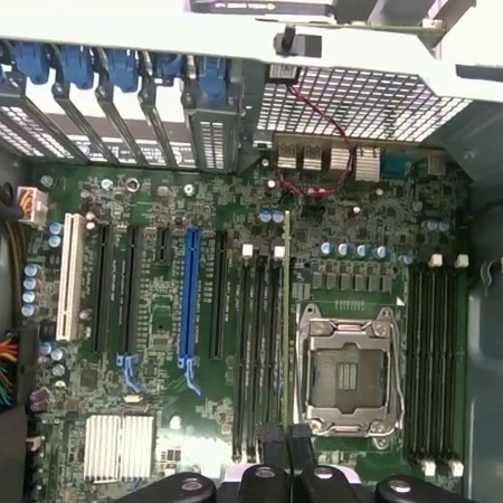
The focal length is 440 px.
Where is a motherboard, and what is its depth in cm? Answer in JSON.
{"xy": [205, 307], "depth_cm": 31.4}
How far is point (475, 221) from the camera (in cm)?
32.6
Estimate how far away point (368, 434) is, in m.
0.314
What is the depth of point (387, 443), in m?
0.319
